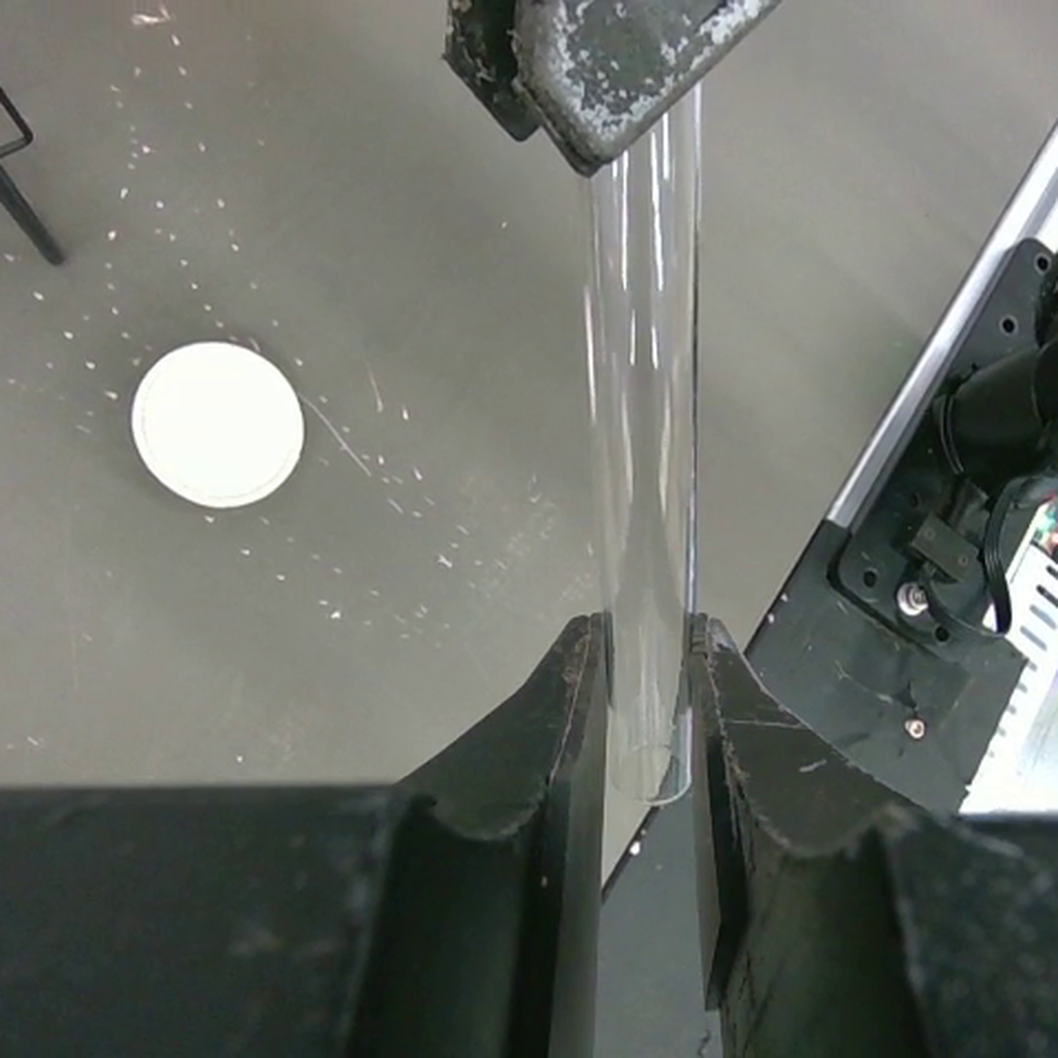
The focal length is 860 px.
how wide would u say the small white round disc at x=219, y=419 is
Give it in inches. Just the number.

2

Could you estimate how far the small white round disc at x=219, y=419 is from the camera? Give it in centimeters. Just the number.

28

